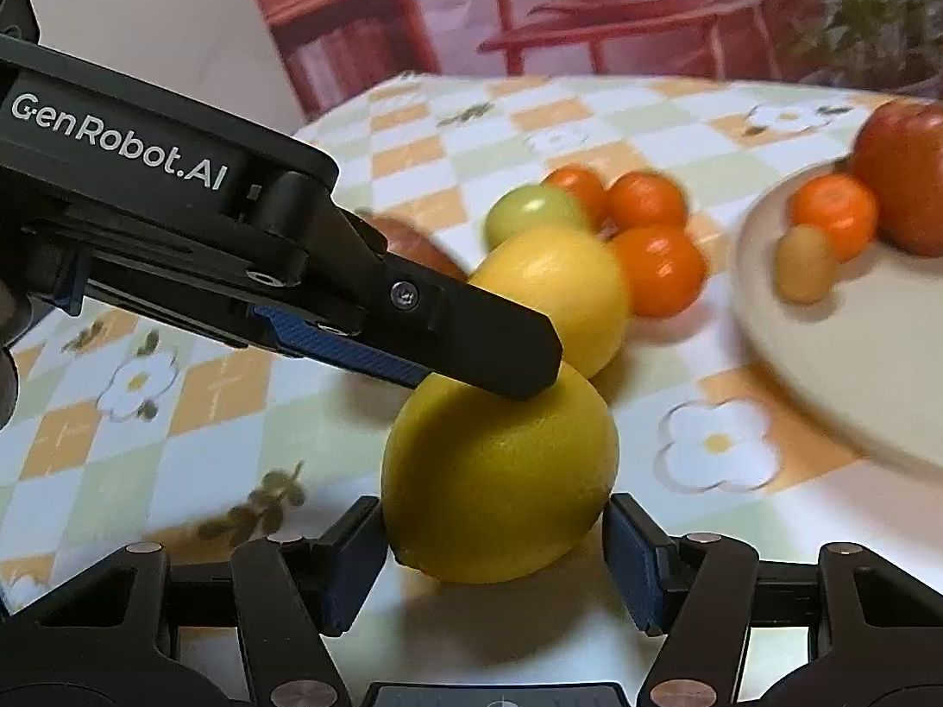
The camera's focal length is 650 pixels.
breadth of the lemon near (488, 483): 2.0 inches
